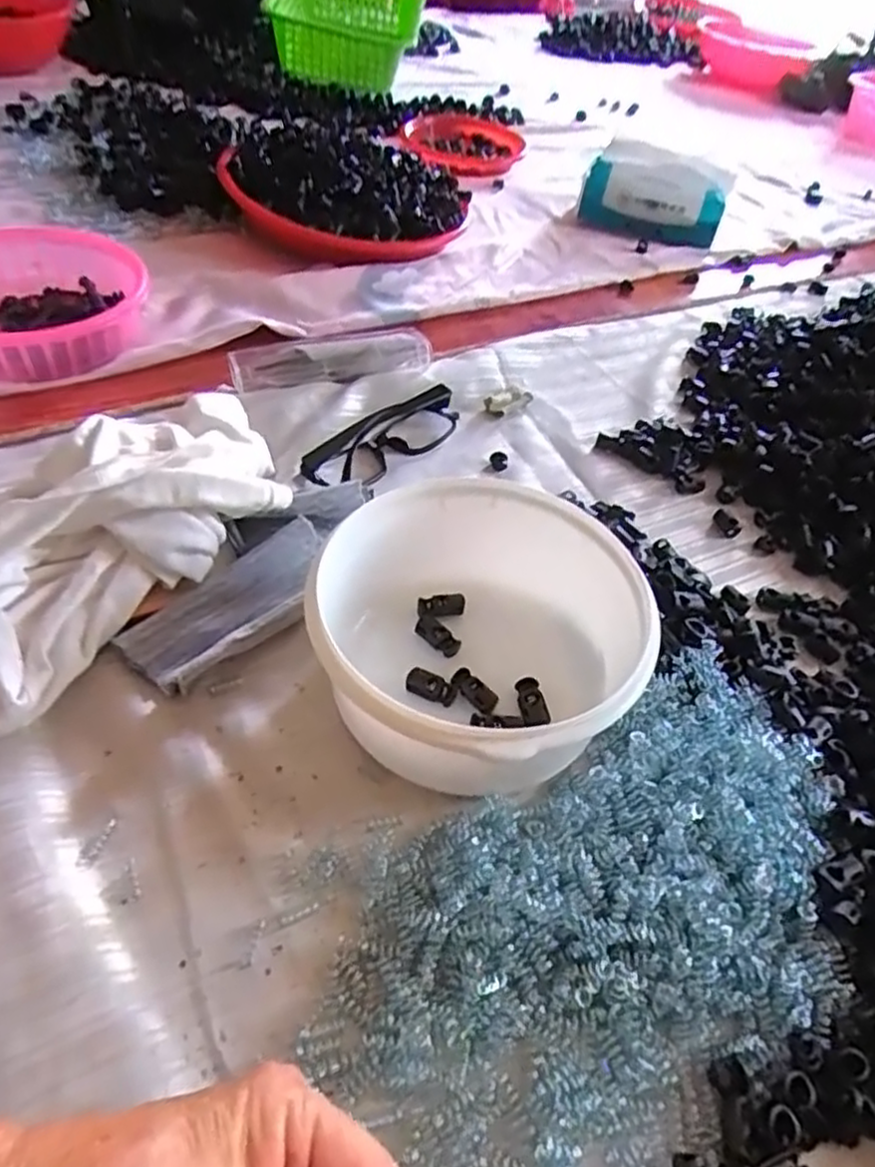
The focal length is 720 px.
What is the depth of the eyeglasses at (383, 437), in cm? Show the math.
Opposite edges: (300, 475), (451, 391)
Real size ≈ 12.1 cm
Size in the image = √((451 - 300)² + (475 - 391)²) = 173 px
Distance from the camera = focal length × real size / size in the image = 720 × 12.1 / 173 = 50.4 cm
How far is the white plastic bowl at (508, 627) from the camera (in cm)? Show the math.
Opposite edges: (308, 636), (660, 636)
Real size ≈ 17.6 cm
Size in the image = 660 - 308 = 352 px
Distance from the camera = focal length × real size / size in the image = 720 × 17.6 / 352 = 36.0 cm
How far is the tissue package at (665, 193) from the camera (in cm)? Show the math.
Opposite edges: (585, 176), (722, 216)
Real size ≈ 16.0 cm
Size in the image = √((722 - 585)² + (216 - 176)²) = 143 px
Distance from the camera = focal length × real size / size in the image = 720 × 16.0 / 143 = 80.6 cm
